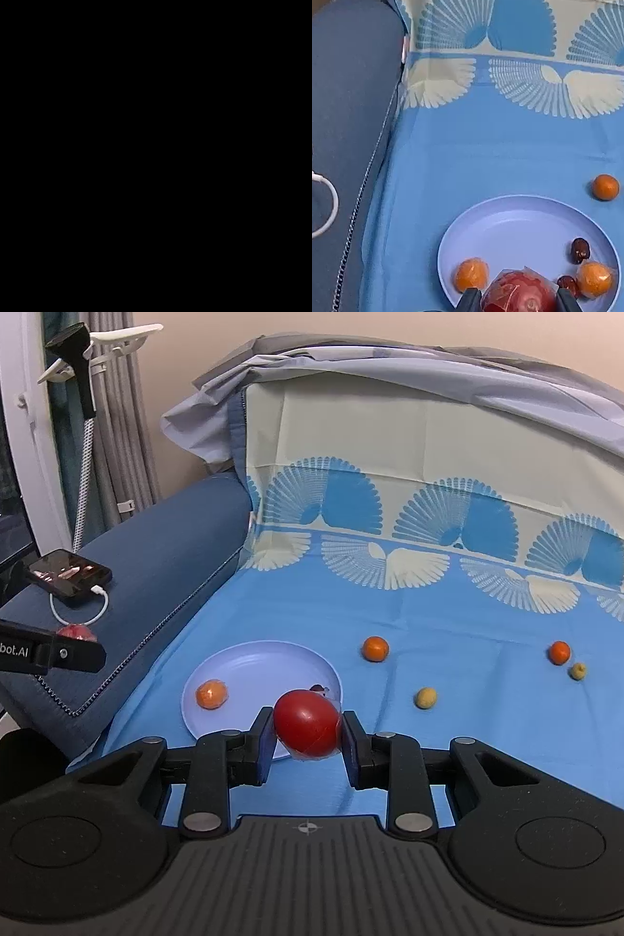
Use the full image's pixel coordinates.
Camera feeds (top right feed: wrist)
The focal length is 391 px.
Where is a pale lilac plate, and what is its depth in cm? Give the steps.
Position in the image: (516, 219)
Endpoints: (439, 247), (618, 257)
Span in pixels = sqrt((618 - 439)**2 + (257 - 247)**2) = 179 px
Actual span ~ 20.4 cm
Distance = focal length * actual span / span in pixels = 391 * 20.4 / 179 = 44.6 cm
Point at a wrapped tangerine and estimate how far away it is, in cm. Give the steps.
Position in the image: (471, 274)
Endpoints: (454, 274), (488, 274)
Span in pixels = 488 - 454 = 34 px
Actual span ~ 3.6 cm
Distance = focal length * actual span / span in pixels = 391 * 3.6 / 34 = 41.4 cm
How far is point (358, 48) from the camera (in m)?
0.506
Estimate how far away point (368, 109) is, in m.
0.477
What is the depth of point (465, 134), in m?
0.612
